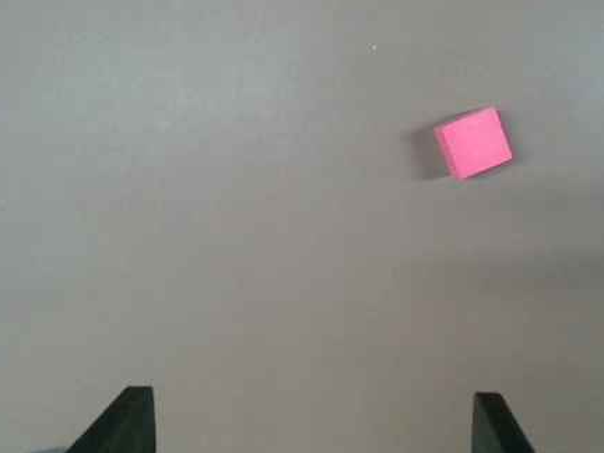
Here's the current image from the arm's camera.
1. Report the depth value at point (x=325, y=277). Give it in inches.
About 26.1 in
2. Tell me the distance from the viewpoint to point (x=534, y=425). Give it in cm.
About 66.6 cm
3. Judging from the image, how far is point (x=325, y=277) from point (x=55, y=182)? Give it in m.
About 0.347 m
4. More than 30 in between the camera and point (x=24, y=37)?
No
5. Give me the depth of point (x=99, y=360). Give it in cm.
About 71.8 cm
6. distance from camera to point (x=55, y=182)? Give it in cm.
About 68.1 cm
